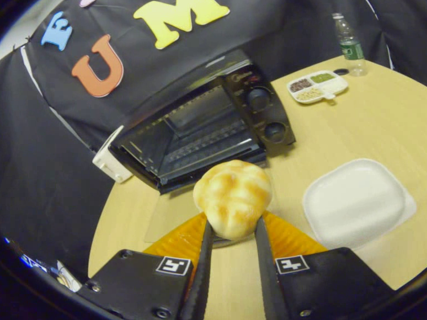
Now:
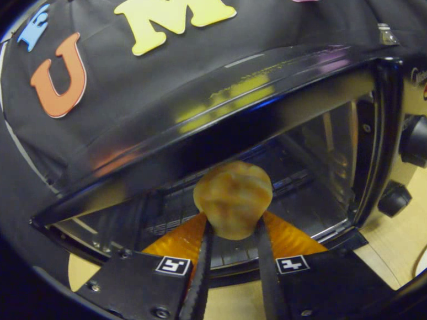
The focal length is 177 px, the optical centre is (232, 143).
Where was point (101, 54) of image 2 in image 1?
[132, 49]
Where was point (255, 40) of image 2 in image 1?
[246, 30]
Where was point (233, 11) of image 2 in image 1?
[227, 10]
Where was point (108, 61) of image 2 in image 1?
[139, 54]
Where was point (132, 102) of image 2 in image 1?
[160, 81]
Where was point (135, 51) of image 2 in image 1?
[158, 46]
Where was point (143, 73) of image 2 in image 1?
[166, 61]
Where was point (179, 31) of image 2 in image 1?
[188, 29]
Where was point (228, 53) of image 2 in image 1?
[226, 43]
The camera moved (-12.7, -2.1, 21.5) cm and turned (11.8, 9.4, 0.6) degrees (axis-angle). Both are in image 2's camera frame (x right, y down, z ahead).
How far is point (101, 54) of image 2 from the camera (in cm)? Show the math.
Match in image 1: (132, 49)
Lens distortion: too large to triangulate
Depth ≈ 38.4 cm
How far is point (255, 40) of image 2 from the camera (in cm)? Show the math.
Match in image 1: (246, 30)
Lens distortion: too large to triangulate
Depth ≈ 45.9 cm
